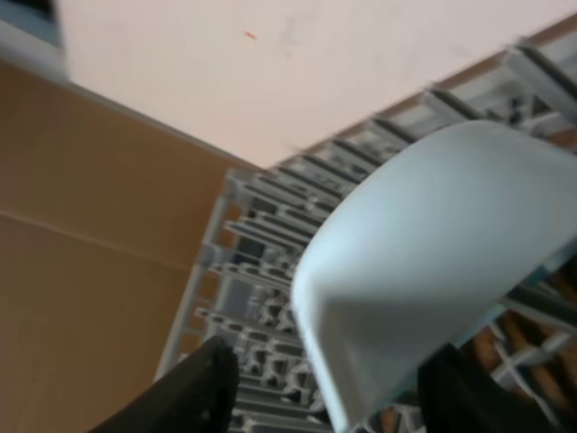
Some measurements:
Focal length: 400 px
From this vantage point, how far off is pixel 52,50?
24.9 inches
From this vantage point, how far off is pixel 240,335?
20.0 inches
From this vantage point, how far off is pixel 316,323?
3.9 inches
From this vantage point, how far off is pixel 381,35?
13.3 inches
